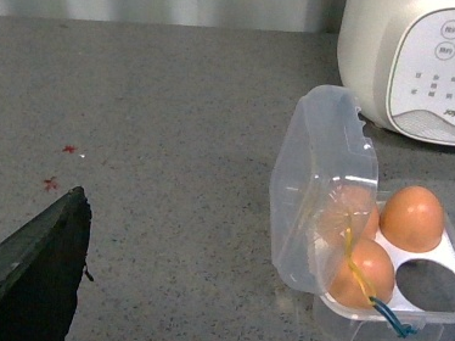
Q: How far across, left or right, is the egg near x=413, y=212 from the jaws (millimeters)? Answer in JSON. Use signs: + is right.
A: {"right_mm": 104}
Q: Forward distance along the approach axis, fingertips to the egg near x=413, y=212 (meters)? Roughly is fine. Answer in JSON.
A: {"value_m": 0.17}
